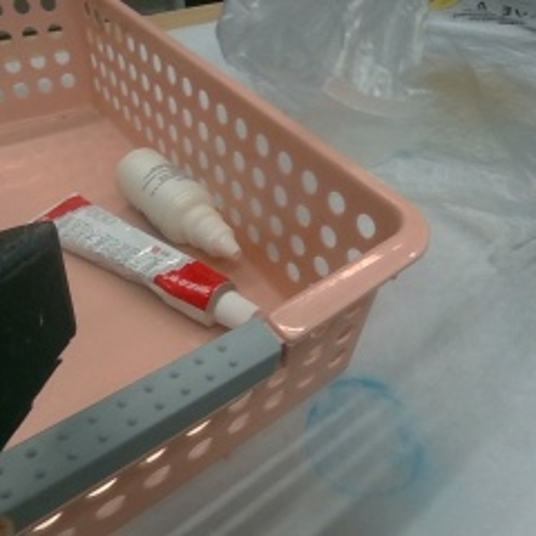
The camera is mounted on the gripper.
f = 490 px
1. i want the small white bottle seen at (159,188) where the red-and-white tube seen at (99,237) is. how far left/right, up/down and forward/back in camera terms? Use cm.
2.8 centimetres left, 2.4 centimetres down, 0.4 centimetres back
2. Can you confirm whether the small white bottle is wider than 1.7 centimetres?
yes
